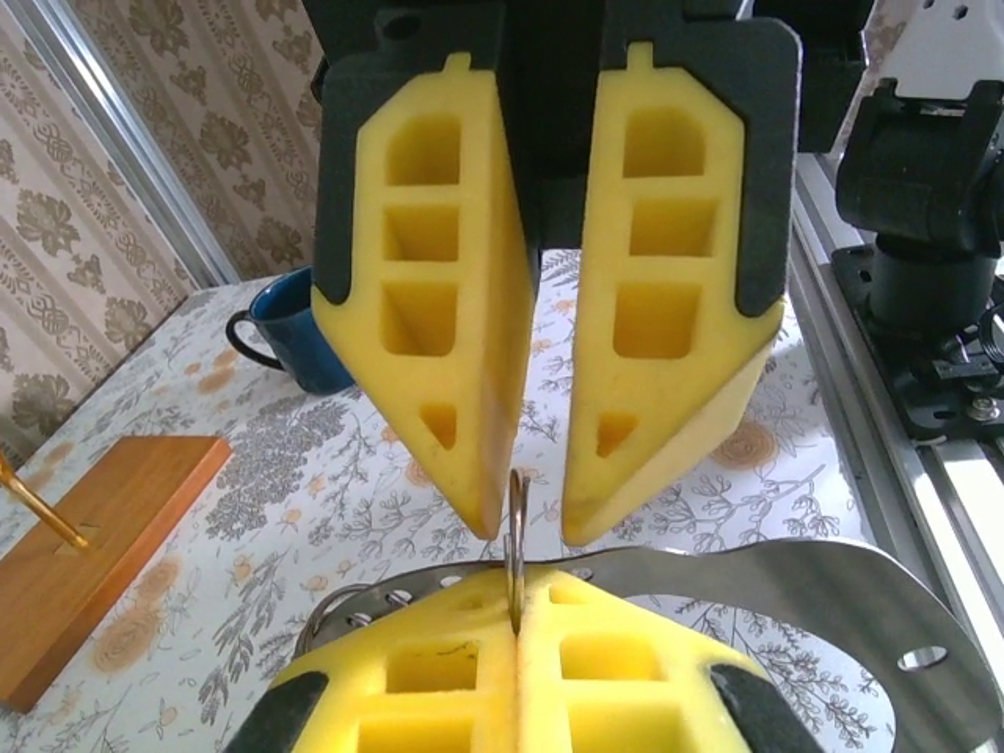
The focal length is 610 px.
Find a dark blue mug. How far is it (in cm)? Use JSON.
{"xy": [322, 369], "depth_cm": 51.0}
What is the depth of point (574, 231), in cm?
13.8
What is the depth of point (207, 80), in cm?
68.7
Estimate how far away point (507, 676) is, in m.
0.06
